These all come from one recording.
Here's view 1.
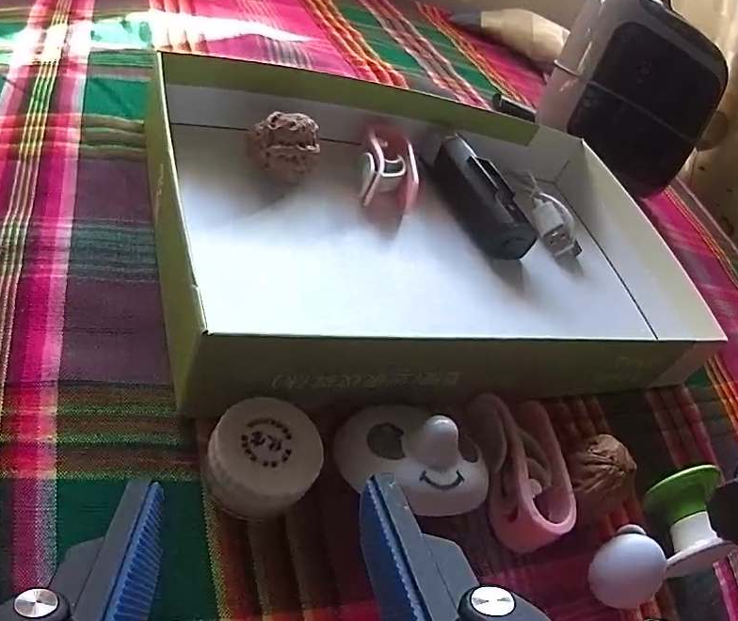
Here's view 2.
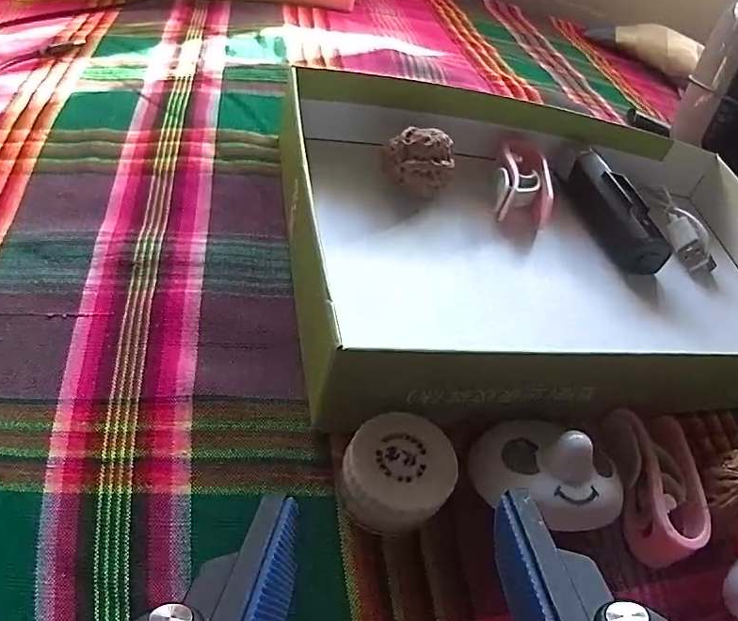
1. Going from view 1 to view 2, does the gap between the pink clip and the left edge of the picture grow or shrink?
grow
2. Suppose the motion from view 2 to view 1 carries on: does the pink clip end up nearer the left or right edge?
left
